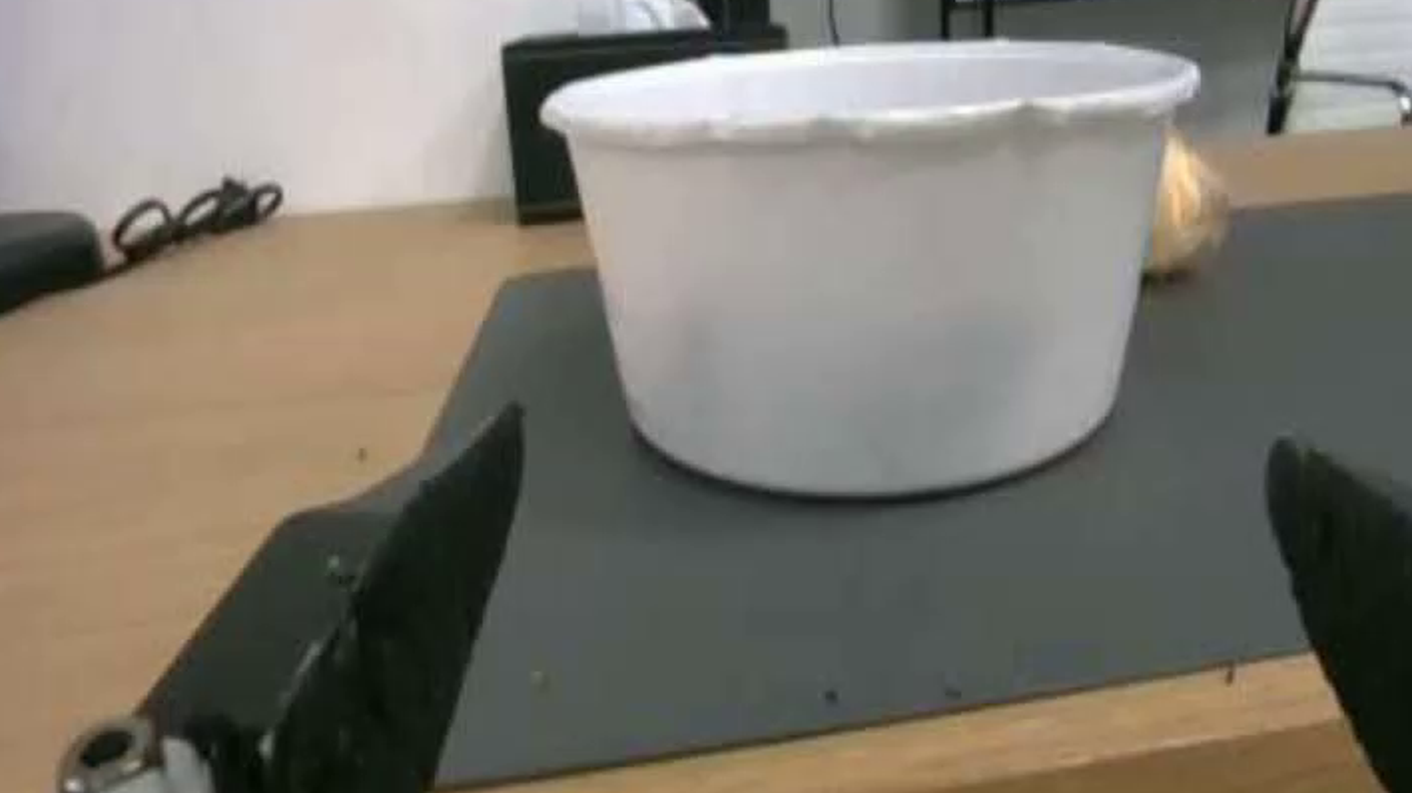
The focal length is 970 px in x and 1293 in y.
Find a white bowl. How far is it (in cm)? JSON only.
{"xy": [866, 248], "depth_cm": 26.6}
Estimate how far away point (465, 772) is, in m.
0.213
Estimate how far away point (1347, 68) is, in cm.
244.1
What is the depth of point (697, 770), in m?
0.214
